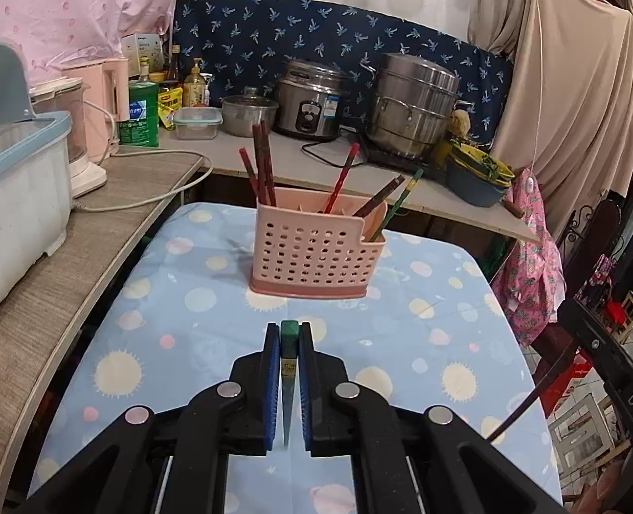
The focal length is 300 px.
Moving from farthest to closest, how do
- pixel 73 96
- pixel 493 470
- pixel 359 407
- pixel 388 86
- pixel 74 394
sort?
pixel 388 86
pixel 73 96
pixel 74 394
pixel 359 407
pixel 493 470

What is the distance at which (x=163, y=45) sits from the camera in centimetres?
89.3

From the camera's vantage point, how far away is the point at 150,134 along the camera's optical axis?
0.66m

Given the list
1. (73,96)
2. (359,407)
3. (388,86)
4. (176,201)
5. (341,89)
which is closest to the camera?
(359,407)

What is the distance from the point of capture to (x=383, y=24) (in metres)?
0.88

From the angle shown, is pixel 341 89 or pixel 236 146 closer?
pixel 236 146

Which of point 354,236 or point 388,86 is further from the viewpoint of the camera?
point 388,86

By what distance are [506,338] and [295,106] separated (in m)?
0.85

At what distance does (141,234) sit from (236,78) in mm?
967

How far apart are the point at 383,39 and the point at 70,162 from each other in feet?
3.67

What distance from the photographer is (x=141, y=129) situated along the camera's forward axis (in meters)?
0.62

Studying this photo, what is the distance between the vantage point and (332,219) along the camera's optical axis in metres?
0.37

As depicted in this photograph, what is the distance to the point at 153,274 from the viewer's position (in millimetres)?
413

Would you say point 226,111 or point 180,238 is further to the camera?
point 226,111

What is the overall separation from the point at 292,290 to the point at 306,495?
0.28 m

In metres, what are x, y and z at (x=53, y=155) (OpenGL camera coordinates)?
(-0.309, 0.122, -0.238)

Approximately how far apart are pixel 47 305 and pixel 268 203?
1.021 feet

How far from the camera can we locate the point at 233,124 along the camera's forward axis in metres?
0.85

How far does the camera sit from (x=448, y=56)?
3.113 ft

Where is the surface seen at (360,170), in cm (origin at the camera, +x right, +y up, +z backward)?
(12.8, 24.7, -83.4)

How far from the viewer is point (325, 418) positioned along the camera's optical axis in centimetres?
7.2

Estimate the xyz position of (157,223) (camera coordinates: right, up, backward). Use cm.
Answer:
(-30.3, 6.5, -51.7)

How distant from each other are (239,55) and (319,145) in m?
0.54
